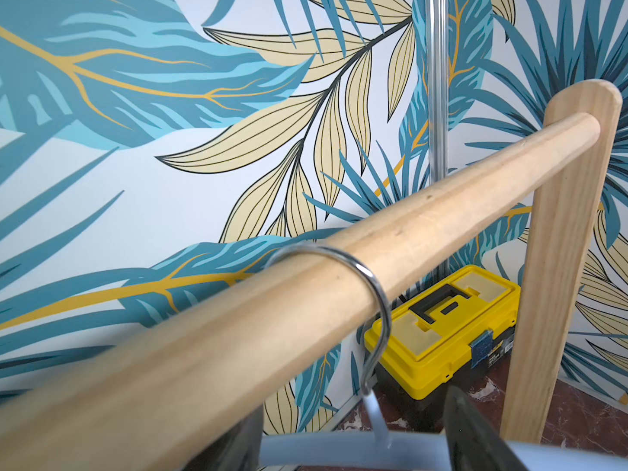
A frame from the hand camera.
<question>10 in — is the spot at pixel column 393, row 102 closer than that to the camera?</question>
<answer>no</answer>
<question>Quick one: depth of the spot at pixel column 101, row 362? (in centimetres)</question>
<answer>about 7.3 cm</answer>
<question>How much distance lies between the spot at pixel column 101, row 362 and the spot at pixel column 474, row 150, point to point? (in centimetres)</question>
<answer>about 71.8 cm</answer>
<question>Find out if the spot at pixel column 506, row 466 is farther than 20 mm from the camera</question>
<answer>yes</answer>
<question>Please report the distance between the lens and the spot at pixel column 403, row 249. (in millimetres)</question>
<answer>about 97 mm</answer>
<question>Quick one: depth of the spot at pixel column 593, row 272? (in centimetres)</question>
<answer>about 50.6 cm</answer>
